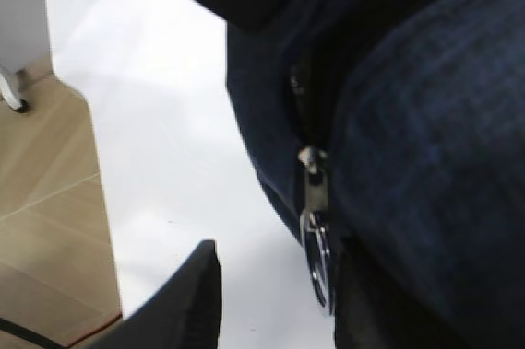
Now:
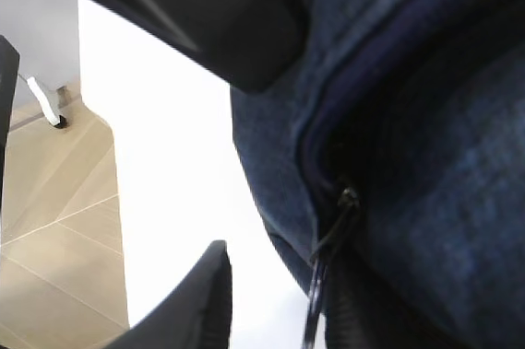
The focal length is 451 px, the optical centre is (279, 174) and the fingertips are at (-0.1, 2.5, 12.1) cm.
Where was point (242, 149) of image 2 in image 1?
[235, 91]
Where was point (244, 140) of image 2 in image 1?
[238, 81]
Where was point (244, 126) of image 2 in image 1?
[239, 67]
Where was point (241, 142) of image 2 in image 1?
[235, 83]
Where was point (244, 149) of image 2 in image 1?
[238, 90]
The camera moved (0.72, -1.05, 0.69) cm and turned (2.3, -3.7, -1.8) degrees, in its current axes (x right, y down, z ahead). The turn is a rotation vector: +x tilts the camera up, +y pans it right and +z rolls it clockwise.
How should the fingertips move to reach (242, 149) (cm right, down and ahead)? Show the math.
Same point in image 1: (235, 91)
Lens distortion: small
Corrected for the turn = (235, 91) rotated by (-2.3, 3.7, 1.8) degrees = (267, 109)
Parallax in y = 109 - 149 = -40 px
Pixels from centre = 109 - 174 = -65 px
Depth = (focal length × move down - pixels from centre × move ahead) / parallax = (451 × (-1.05) - (-65) × 0.69) / (-40) = (-473.55 - (-44.85)) / (-40) = -428.7 / (-40) = 10.7 cm
Right of the camera = (x - centre x) × depth / focal length = (242 - 279) × 10.7 / 451 = -0.9 cm
Down from the camera = (y - centre y) × depth / focal length = (149 - 174) × 10.7 / 451 = -0.6 cm
From the fingertips = (right, down, depth) - fingertips = (-0.9, -0.6, 10.7) - (-0.1, 2.5, 12.1) = (-0.8, -3.1, -1.4) cm
If I closed now, would that point be between the fingertips? no
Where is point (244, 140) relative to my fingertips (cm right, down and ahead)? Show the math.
Same point in image 1: (238, 81)
Lens distortion: small
Corrected for the turn = (238, 81) rotated by (-2.3, 3.7, 1.8) degrees = (270, 99)
Parallax in y = 99 - 140 = -41 px
Pixels from centre = 99 - 174 = -75 px
Depth = (focal length × move down - pixels from centre × move ahead) / parallax = (451 × (-1.05) - (-75) × 0.69) / (-41) = (-473.55 - (-51.75)) / (-41) = -421.8 / (-41) = 10.3 cm
Right of the camera = (x - centre x) × depth / focal length = (244 - 279) × 10.3 / 451 = -0.8 cm
Down from the camera = (y - centre y) × depth / focal length = (140 - 174) × 10.3 / 451 = -0.8 cm
From the fingertips = (right, down, depth) - fingertips = (-0.8, -0.8, 10.3) - (-0.1, 2.5, 12.1) = (-0.7, -3.3, -1.8) cm
If I closed now, would that point be between the fingertips? no
